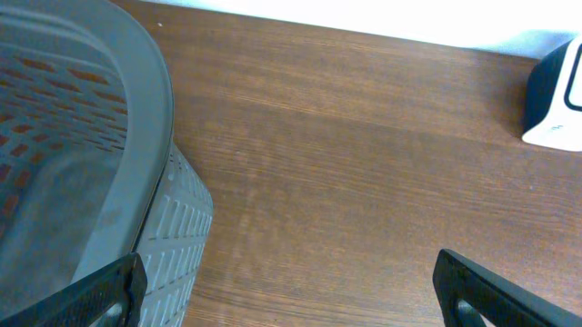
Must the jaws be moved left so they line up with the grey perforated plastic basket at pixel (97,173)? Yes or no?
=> Yes
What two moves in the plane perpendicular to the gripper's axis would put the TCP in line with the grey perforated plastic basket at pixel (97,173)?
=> Left 10.0 inches, down 4.2 inches
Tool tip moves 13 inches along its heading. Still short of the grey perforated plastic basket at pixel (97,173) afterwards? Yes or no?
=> No
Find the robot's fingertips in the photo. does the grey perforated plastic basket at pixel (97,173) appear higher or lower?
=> Higher
